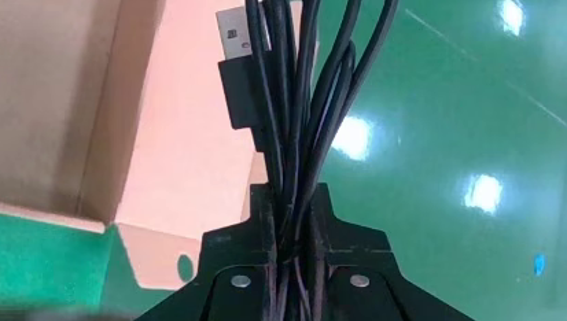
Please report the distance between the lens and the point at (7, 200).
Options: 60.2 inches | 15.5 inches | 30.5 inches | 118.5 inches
15.5 inches
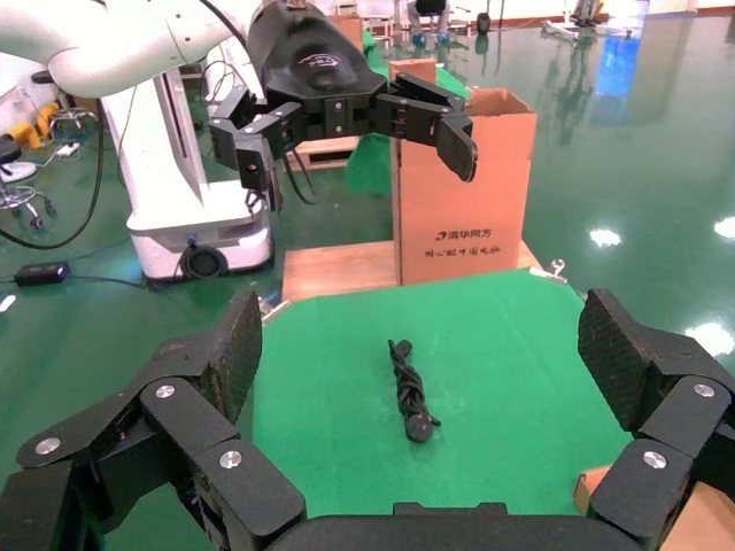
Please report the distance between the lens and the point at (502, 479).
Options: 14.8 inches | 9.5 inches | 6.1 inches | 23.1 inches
23.1 inches
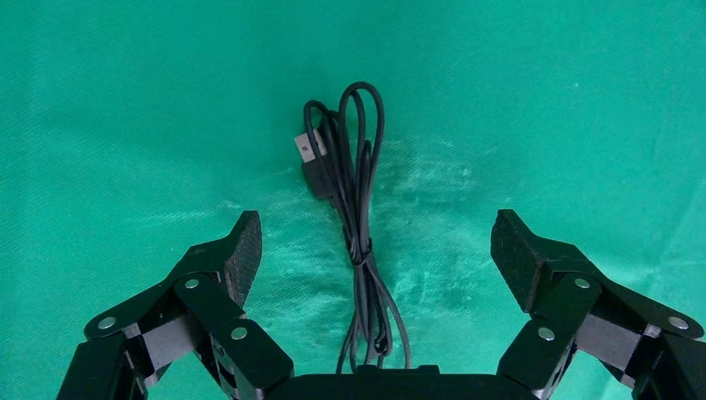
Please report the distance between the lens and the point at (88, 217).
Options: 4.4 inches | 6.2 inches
6.2 inches
